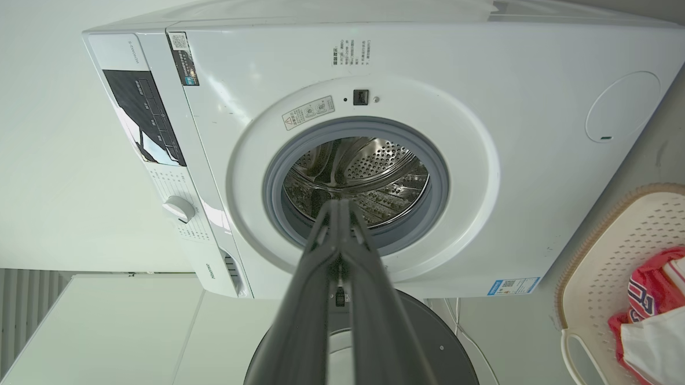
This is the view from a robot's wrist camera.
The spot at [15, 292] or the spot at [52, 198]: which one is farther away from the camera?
The spot at [15, 292].

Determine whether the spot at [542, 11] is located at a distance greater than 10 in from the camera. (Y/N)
Y.

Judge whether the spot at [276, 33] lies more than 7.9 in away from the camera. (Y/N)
Y.

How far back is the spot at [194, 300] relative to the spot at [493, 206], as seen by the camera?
About 37.7 in.

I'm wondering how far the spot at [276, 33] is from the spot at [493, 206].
About 18.2 in.

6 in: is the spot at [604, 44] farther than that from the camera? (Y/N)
Y.

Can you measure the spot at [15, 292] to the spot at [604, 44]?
About 105.5 in.

